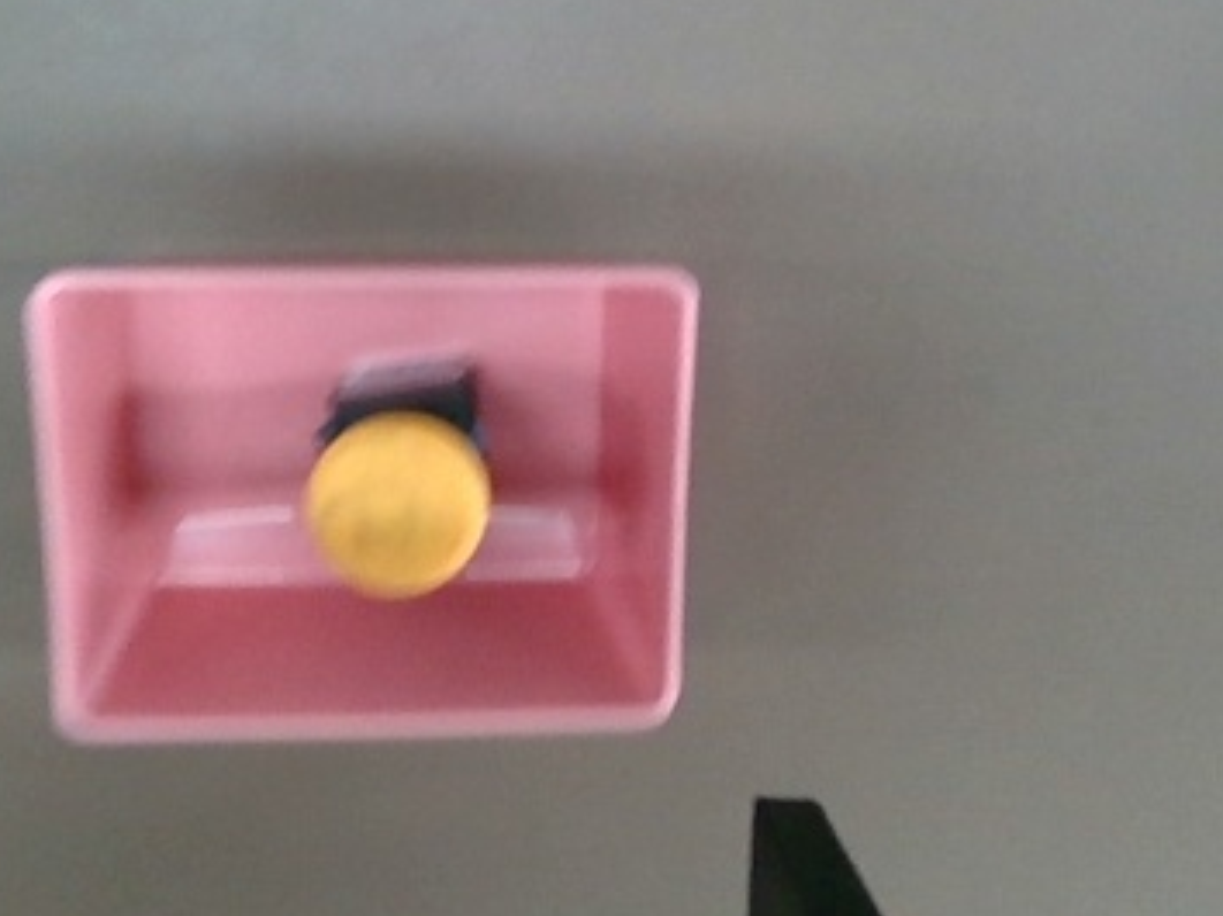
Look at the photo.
I'd like to know the width of the yellow button. In centimetres, please.
Answer: approximately 3.9 cm
